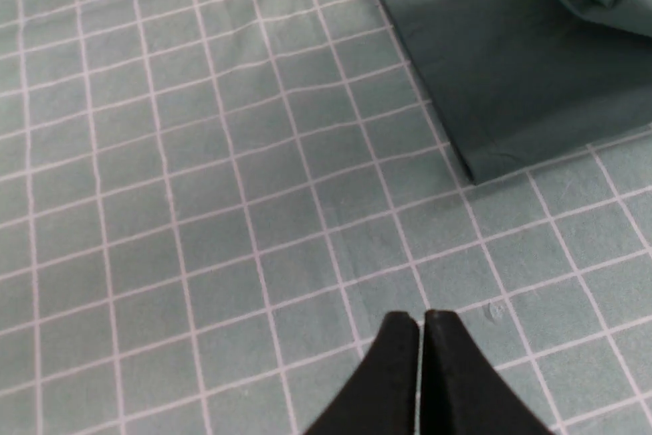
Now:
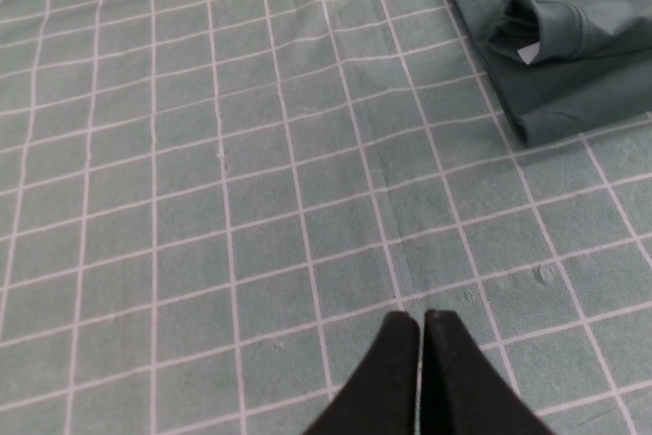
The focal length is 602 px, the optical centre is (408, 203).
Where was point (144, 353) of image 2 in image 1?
[111, 406]
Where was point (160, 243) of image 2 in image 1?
[115, 293]
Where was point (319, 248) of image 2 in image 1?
[277, 293]
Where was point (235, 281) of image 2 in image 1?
[194, 330]
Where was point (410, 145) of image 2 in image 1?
[361, 181]
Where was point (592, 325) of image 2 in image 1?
[538, 361]
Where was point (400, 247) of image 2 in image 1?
[356, 288]
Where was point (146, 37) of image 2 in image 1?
[76, 65]
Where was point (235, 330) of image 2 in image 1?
[199, 380]
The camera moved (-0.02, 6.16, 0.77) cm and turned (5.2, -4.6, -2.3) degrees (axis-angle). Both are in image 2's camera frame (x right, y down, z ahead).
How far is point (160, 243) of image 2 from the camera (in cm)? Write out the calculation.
Match in image 1: (115, 293)
Lens distortion: small
With the camera's turn undone = (115, 293) rotated by (-5.2, 4.6, 2.3) degrees = (164, 335)
Parallax in y = 335 - 243 = 92 px
Pixels from centre = 335 - 203 = 132 px
Depth = (focal length * move down - pixels from centre * move ahead) / parallax = (602 * 6.16 - 132 * 0.77) / 92 = (3708.32 - 101.64) / 92 = 3606.68 / 92 = 39.2 cm
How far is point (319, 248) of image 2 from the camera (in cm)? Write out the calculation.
Match in image 1: (277, 293)
Lens distortion: small
With the camera's turn undone = (277, 293) rotated by (-5.2, 4.6, 2.3) degrees = (320, 344)
Parallax in y = 344 - 248 = 96 px
Pixels from centre = 344 - 203 = 141 px
Depth = (focal length * move down - pixels from centre * move ahead) / parallax = (602 * 6.16 - 141 * 0.77) / 96 = (3708.32 - 108.57) / 96 = 3599.75 / 96 = 37.5 cm
